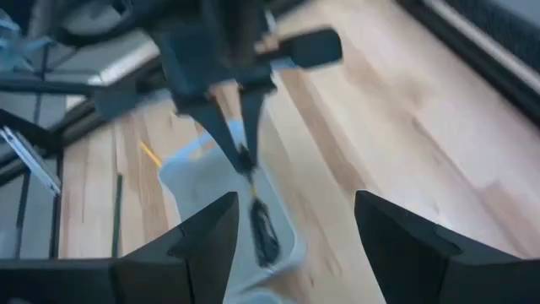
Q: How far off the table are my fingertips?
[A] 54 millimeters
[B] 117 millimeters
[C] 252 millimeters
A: [C]
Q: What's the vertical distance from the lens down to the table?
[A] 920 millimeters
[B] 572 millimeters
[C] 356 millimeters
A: [C]
